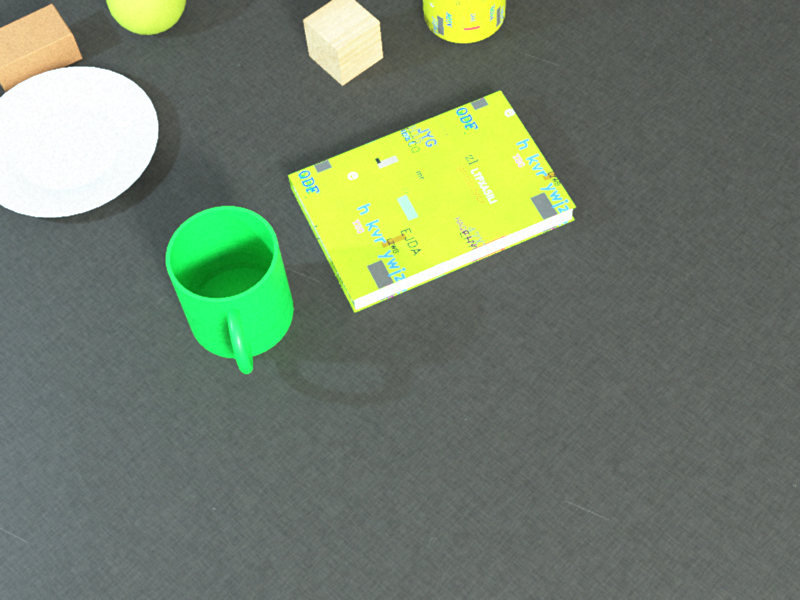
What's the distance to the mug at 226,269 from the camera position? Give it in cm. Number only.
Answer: 109.0
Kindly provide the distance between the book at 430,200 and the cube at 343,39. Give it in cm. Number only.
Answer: 17.7
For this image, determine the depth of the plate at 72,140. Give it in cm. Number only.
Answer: 117.2
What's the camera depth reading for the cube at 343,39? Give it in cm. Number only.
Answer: 115.5
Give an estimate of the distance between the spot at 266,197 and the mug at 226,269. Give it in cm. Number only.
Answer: 8.3
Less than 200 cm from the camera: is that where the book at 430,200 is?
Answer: yes
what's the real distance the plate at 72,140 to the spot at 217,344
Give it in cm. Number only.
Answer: 27.2
